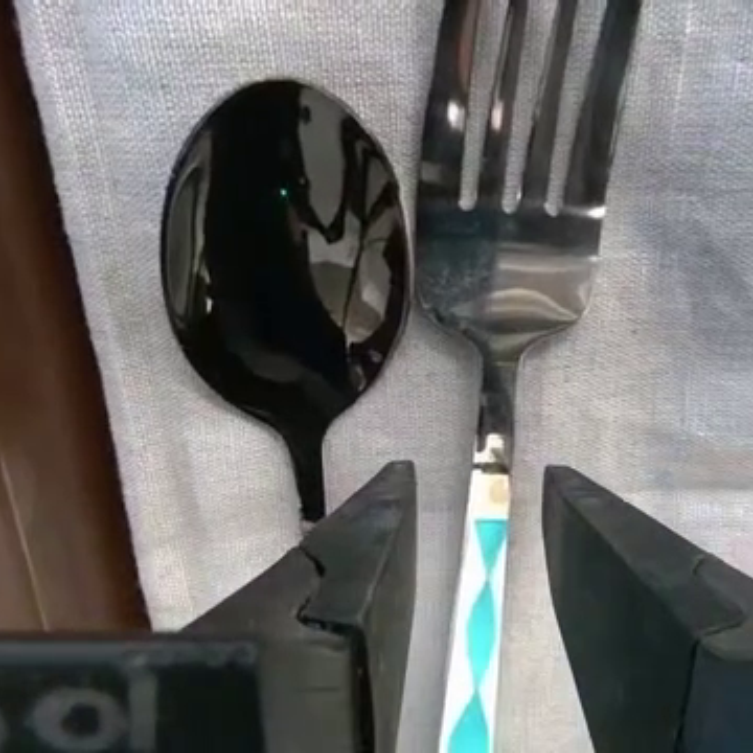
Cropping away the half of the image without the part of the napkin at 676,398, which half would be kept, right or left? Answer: Right
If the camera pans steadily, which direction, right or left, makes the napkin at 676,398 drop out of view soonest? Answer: Left
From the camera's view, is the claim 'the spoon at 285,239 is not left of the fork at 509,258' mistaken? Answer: Yes
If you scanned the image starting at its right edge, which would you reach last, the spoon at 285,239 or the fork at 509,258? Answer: The spoon
